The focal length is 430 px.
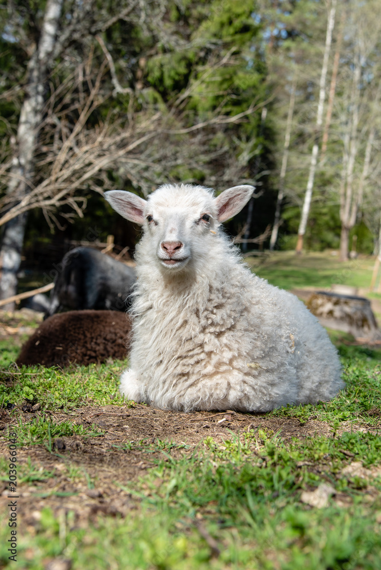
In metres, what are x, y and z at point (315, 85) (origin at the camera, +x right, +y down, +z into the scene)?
(10.00, -15.92, 34.56)

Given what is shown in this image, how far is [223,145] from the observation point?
14.7 m

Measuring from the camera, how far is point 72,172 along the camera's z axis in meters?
8.48

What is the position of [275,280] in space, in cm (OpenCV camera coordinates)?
(386, -22, 1972)

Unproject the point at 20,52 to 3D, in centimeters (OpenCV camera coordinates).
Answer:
(-534, -731, 1361)

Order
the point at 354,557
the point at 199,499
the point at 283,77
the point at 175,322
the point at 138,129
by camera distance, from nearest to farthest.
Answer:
the point at 354,557
the point at 199,499
the point at 175,322
the point at 138,129
the point at 283,77

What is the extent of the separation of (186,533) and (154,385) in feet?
5.73

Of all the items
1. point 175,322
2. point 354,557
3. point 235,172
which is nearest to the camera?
point 354,557

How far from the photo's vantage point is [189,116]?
13672 mm

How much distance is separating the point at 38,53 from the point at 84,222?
7.21m

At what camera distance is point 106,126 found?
8328mm

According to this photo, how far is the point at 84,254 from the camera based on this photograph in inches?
331

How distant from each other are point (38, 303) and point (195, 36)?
31.5 ft

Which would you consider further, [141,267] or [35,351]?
[35,351]

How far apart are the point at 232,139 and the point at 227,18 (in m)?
3.94

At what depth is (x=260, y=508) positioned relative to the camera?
6.35 feet

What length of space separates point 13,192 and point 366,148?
90.0ft

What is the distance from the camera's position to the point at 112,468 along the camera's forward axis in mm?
2381

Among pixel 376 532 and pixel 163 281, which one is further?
pixel 163 281

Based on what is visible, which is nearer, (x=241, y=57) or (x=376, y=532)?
(x=376, y=532)

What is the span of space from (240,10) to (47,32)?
7564mm

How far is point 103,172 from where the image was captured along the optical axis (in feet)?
31.0

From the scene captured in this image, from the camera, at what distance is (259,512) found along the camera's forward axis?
1.88 metres
